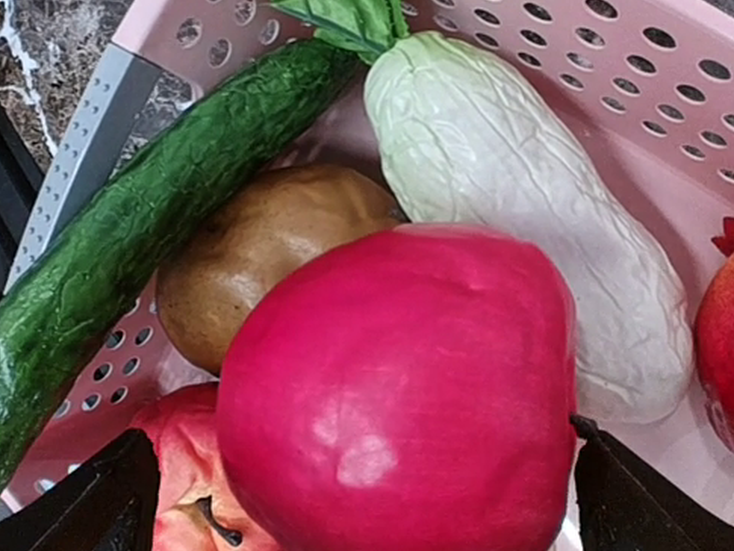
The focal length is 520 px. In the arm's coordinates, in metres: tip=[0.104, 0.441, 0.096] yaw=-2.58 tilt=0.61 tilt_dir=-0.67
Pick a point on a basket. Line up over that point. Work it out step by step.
Basket: pixel (701, 120)
Where the gripper would land: (368, 466)
Gap right in the picture: about 0.083 m
Gap up in the picture: about 0.076 m
Picture right, in the arm's axes = (cos(yaw), sin(yaw)) = (cos(-2.58), sin(-2.58)) = (-0.846, -0.533)
Picture up, in the arm's axes = (-sin(yaw), cos(yaw)) = (0.533, -0.846)
Move = gap right * picture right + gap up * picture up = 0.083 * (-0.846, -0.533) + 0.076 * (0.533, -0.846) = (-0.030, -0.109) m
New position = tip + move = (0.104, 0.441) + (-0.030, -0.109) = (0.074, 0.332) m
Distance to move = sqrt((-0.030)^2 + (-0.109)^2) = 0.113 m
Lined up to begin with (within 0.02 m)? 0.113 >= 0.02, so no
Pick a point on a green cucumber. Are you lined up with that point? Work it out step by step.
Green cucumber: pixel (49, 327)
Where the gripper would land: (368, 466)
Gap right in the picture: about -0.073 m
Gap up in the picture: about 0.025 m
Picture right, in the arm's axes = (cos(yaw), sin(yaw)) = (cos(-2.58), sin(-2.58)) = (-0.846, -0.533)
Picture up, in the arm's axes = (-sin(yaw), cos(yaw)) = (0.533, -0.846)
Move = gap right * picture right + gap up * picture up = -0.073 * (-0.846, -0.533) + 0.025 * (0.533, -0.846) = (0.075, 0.018) m
New position = tip + move = (0.104, 0.441) + (0.075, 0.018) = (0.179, 0.459) m
Distance to move = sqrt(0.075^2 + 0.018^2) = 0.077 m
Lined up (within 0.02 m)? 0.077 >= 0.02, so no
